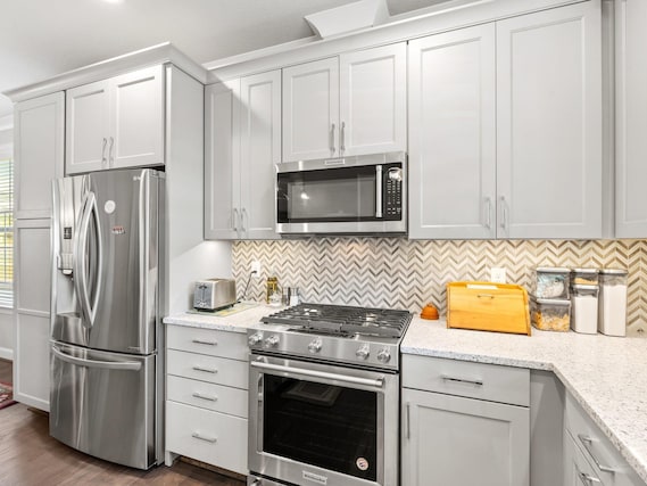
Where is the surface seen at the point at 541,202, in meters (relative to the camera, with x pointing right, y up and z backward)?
(1.08, 0.20, -1.68)

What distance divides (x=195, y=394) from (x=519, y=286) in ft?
6.53

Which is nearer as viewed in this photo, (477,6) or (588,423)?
(588,423)

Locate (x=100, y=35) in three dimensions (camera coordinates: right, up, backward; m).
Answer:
(-1.55, 1.44, -2.40)

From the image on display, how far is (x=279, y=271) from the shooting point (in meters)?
2.58

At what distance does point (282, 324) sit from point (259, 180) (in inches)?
38.6

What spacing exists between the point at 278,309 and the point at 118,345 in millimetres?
997

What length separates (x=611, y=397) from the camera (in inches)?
39.6

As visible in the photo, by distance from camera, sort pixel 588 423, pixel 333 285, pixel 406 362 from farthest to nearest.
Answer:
1. pixel 333 285
2. pixel 406 362
3. pixel 588 423

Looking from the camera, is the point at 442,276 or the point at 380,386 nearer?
the point at 380,386

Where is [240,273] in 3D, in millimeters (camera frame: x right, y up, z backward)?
(-659, -245, -2721)

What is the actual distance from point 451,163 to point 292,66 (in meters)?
1.18

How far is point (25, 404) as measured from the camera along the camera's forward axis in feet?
9.35

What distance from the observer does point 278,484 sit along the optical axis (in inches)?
71.3

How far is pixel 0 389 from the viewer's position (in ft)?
10.7

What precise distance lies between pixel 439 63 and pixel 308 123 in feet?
2.66

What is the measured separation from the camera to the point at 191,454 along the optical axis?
206 cm

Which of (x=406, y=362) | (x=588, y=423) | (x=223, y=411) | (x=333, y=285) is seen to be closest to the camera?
(x=588, y=423)

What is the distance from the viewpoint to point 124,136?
7.56 ft

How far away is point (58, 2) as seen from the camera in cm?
205

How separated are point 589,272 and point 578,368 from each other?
72 centimetres

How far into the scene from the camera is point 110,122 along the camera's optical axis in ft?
7.74
